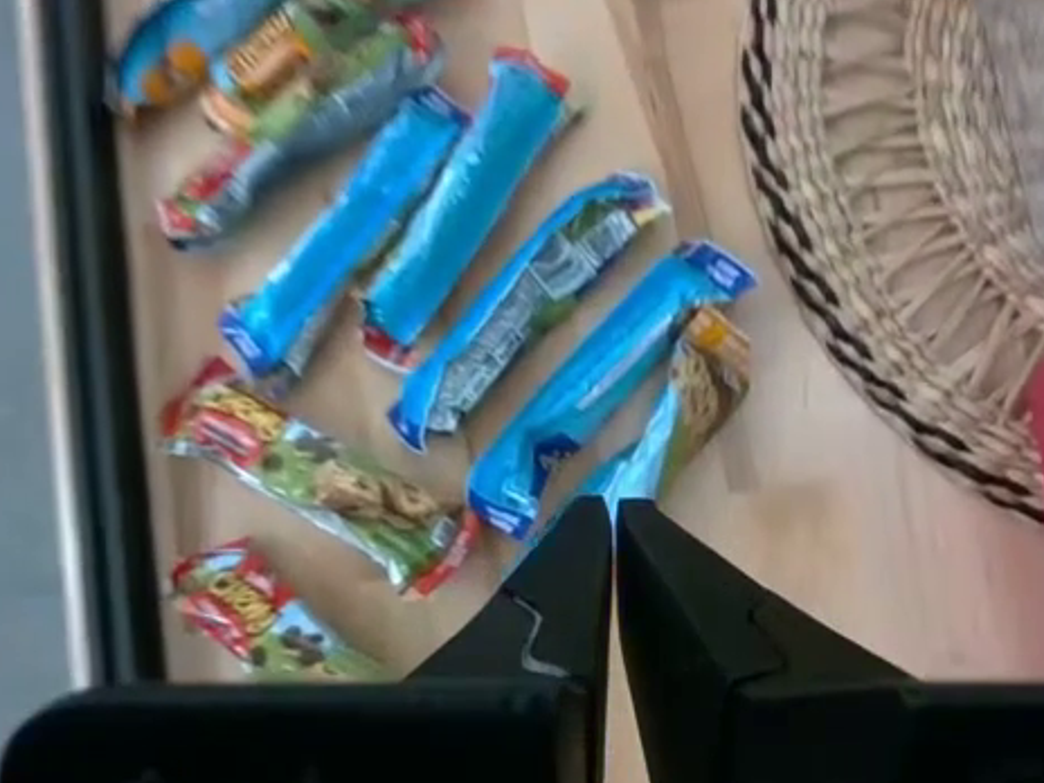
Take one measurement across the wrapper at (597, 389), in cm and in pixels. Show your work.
Real size ~ 12.9 cm
Opposite edges: (482, 517), (723, 252)
Size in pixels = sqrt((723 - 482)**2 + (517 - 252)**2) = 358 px
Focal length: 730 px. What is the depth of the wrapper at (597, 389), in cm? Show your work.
Distance = focal length * real size / size in pixels = 730 * 12.9 / 358 = 26.3 cm
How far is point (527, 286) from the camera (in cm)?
25.9
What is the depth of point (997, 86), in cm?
26.8
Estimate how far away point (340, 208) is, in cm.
27.6
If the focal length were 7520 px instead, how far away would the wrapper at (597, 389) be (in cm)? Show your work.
Distance = focal length * real size / size in pixels = 7520 * 12.9 / 358 = 271.0 cm
